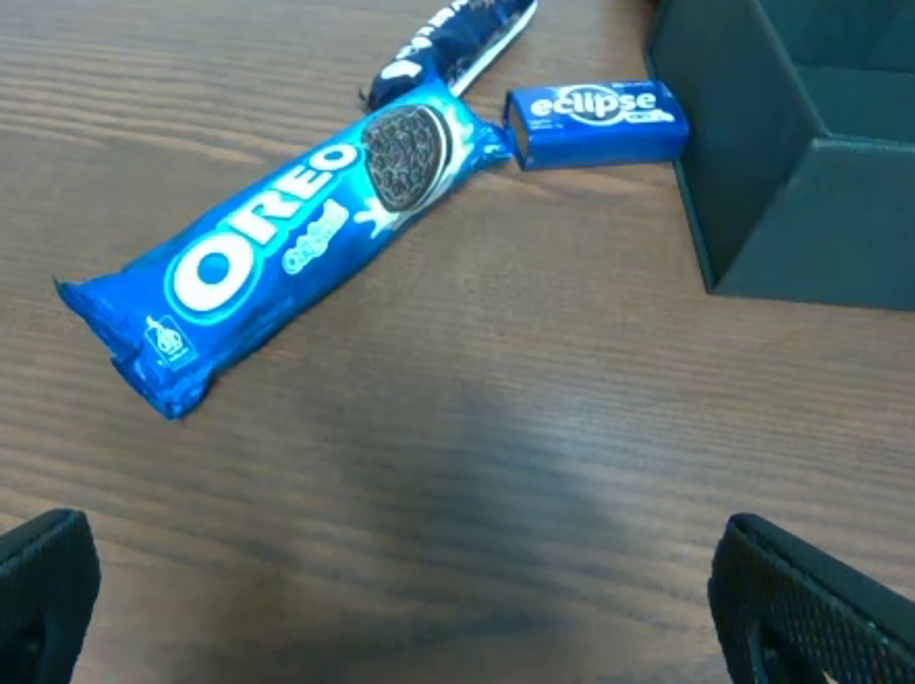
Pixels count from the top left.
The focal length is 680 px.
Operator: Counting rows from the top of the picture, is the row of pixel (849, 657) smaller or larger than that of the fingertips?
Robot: larger
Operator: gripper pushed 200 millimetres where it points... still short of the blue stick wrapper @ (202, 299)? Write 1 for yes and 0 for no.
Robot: 0
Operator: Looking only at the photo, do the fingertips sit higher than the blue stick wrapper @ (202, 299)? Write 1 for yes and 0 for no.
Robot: 0
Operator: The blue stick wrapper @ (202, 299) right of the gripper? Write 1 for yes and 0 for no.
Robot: 0
